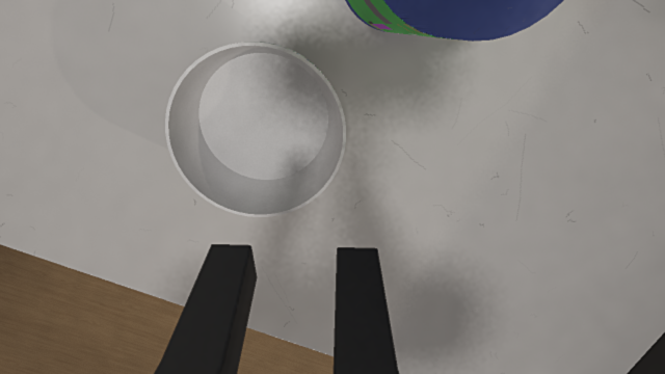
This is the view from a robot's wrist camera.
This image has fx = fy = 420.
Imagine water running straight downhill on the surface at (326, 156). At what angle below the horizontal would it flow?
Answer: 79 degrees
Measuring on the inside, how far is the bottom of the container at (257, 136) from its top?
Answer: 4 cm
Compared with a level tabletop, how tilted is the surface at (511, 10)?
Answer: 60 degrees
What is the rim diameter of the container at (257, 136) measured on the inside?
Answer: 9 cm
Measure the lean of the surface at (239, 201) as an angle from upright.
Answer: 4 degrees
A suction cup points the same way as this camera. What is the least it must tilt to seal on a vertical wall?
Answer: 68 degrees
